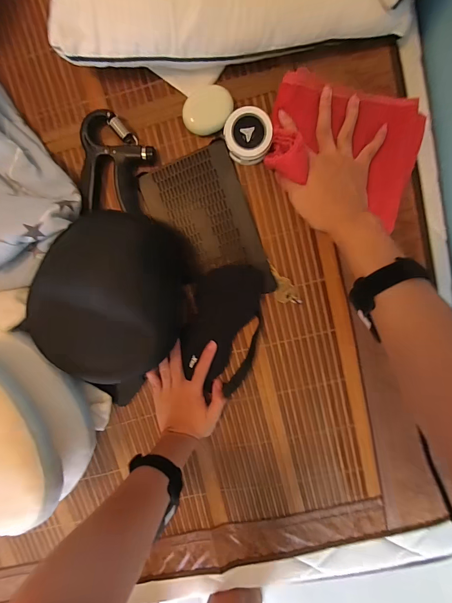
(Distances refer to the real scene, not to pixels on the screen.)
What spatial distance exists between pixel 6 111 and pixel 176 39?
0.232 meters

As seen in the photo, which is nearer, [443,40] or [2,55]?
[2,55]

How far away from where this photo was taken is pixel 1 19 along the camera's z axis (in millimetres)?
387

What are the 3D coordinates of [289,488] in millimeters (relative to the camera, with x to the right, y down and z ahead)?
(100, 293, 470)

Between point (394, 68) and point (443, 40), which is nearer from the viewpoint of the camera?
point (394, 68)

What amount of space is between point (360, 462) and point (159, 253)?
1.405 feet

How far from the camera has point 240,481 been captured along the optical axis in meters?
0.477

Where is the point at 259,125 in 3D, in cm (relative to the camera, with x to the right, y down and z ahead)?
(4.2, -21.7, 37.1)

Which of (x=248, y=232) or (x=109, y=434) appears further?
(x=109, y=434)

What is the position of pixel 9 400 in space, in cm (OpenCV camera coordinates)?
(-24.5, 11.2, 34.0)

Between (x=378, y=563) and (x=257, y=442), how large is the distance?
1.063 feet

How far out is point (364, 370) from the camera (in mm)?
431

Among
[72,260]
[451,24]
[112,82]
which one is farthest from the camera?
[451,24]

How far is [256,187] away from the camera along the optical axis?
1.326ft

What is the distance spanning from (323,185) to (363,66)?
0.182m

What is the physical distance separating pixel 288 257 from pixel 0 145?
0.381m

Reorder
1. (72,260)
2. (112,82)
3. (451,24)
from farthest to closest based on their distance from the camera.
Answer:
(451,24) > (112,82) > (72,260)

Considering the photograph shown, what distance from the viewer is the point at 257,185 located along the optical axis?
404mm

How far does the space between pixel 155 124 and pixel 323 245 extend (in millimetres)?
274

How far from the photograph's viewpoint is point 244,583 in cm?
51.0

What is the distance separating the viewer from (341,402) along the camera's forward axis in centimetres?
44.3

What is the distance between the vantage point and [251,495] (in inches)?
18.84

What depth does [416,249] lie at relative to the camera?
1.334 ft
